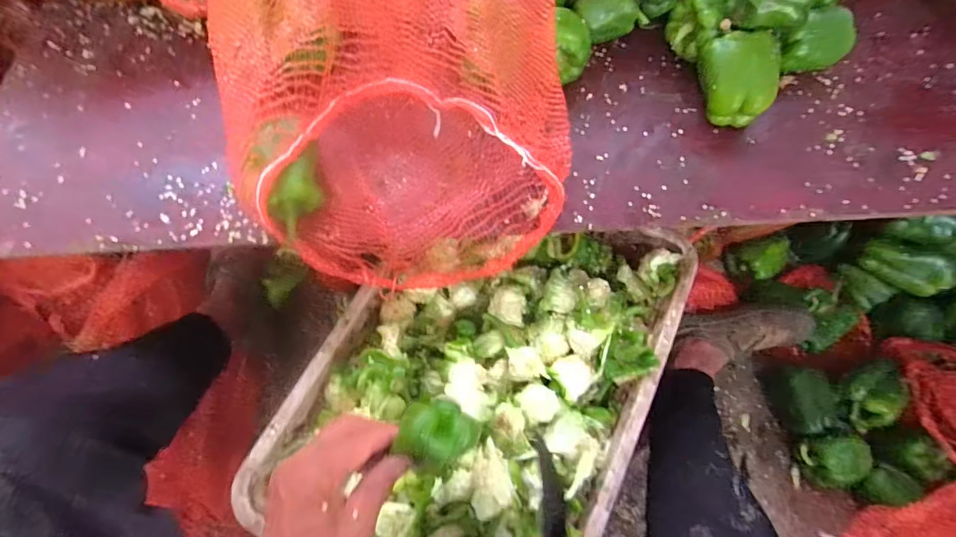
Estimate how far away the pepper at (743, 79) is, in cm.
55.5
